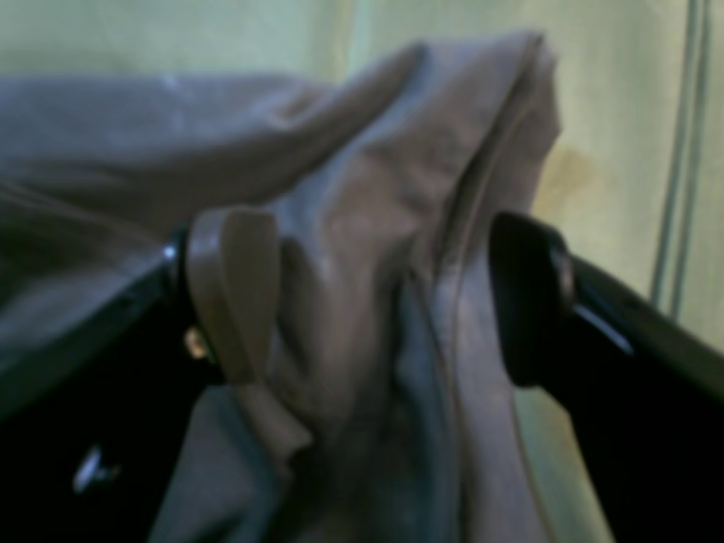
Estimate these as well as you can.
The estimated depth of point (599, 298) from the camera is 0.070 m.
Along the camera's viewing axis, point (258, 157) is 0.120 m out.
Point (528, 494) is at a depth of 0.133 m.
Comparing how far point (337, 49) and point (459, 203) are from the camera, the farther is point (337, 49).
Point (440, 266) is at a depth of 0.123 m.
